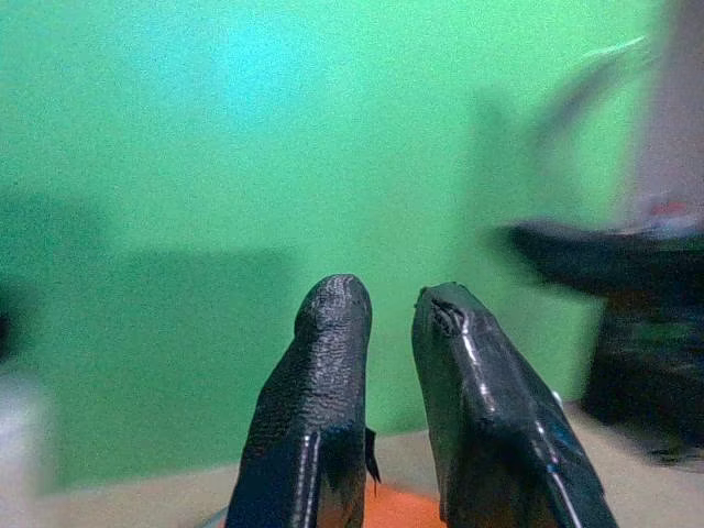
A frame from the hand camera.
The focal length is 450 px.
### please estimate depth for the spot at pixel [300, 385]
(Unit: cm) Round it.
approximately 6cm

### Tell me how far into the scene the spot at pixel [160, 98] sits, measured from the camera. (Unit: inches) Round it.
approximately 12in

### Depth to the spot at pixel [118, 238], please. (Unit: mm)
approximately 307mm

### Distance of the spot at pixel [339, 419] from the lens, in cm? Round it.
approximately 6cm

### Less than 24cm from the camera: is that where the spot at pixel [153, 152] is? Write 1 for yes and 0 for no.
0

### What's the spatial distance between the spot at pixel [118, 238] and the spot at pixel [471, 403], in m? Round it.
approximately 0.31m

